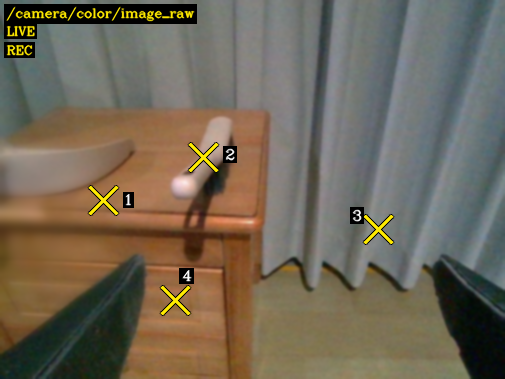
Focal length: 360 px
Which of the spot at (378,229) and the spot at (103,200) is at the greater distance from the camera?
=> I'd go with the spot at (378,229).
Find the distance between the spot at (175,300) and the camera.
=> 0.52 m.
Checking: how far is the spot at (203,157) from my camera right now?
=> Roughly 0.40 m.
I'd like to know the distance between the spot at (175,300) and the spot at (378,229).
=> ~0.63 m
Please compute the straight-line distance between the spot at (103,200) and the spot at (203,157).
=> Around 0.15 m.
